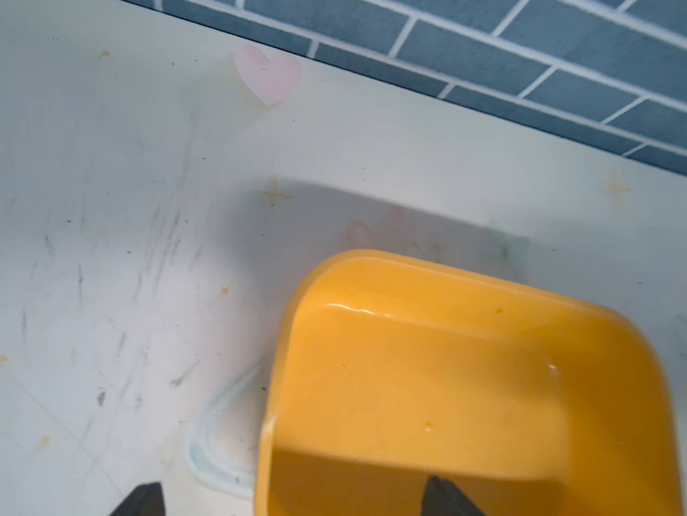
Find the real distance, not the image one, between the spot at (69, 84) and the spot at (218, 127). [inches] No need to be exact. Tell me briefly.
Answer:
I'd say 4 inches.
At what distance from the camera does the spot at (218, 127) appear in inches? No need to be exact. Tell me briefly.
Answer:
Looks like 10 inches.
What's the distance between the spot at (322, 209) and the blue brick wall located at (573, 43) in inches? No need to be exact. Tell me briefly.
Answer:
It's about 9 inches.
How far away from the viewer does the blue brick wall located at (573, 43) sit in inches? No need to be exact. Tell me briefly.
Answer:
I'd estimate 13 inches.
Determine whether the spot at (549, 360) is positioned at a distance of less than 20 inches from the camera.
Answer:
yes
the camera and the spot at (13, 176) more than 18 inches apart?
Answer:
no
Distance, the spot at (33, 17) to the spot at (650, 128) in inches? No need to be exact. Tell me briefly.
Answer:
About 21 inches.
